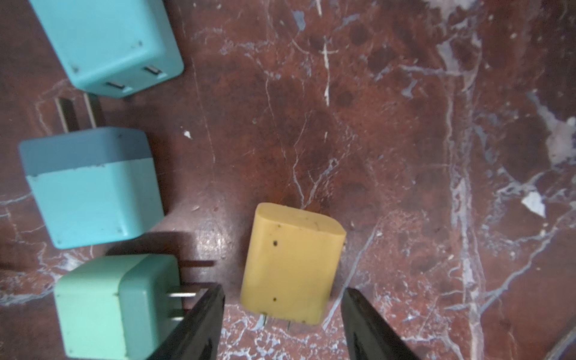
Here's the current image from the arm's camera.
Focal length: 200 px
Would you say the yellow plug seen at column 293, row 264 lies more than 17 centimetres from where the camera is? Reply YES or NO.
NO

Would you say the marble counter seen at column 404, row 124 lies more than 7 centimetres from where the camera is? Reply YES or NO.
YES

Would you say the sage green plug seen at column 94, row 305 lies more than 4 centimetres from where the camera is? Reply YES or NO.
YES

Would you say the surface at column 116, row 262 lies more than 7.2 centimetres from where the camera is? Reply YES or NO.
YES

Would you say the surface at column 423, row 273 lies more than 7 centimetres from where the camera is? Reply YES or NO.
YES

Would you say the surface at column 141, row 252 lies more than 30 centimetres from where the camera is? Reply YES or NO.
NO

